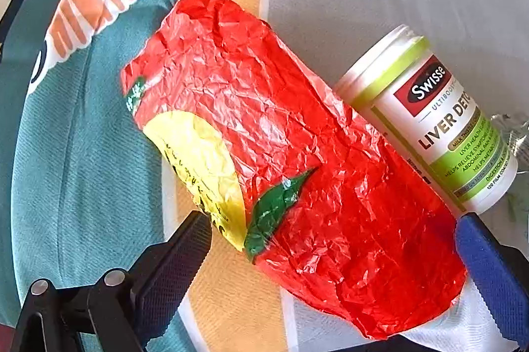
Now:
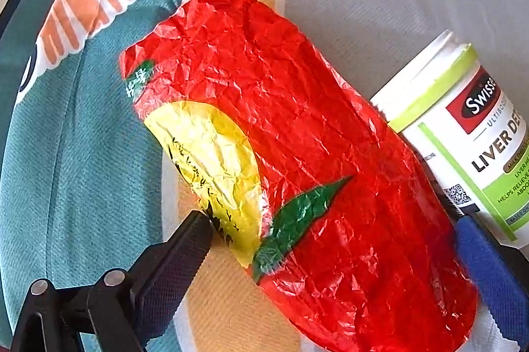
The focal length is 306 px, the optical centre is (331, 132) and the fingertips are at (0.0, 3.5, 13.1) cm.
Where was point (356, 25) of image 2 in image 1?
[333, 20]
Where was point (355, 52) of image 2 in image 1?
[330, 45]
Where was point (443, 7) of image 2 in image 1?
[416, 2]
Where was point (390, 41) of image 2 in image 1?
[362, 34]
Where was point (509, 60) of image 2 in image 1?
[480, 51]
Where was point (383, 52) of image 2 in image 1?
[356, 45]
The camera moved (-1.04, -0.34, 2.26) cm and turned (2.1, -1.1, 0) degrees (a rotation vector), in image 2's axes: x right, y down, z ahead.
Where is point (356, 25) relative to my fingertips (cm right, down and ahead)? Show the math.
In image 1: (333, 20)
Lens distortion: too large to triangulate
Depth ≈ 16.0 cm
Right of the camera ≈ 1.4 cm
Down from the camera ≈ -5.9 cm
From the fingertips = (right, down, depth) − fingertips = (1.4, -5.9, 16.0) − (0.0, 3.5, 13.1) = (1.4, -9.4, 2.9) cm
Between the fingers? no
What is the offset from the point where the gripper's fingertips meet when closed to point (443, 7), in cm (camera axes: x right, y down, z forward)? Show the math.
In image 1: (416, 2)
Lens distortion: too large to triangulate
Depth ≈ 18.3 cm
Right of the camera ≈ 7.6 cm
Down from the camera ≈ -8.4 cm
From the fingertips = (right, down, depth) − fingertips = (7.6, -8.4, 18.3) − (0.0, 3.5, 13.1) = (7.6, -11.9, 5.2) cm
Between the fingers? no
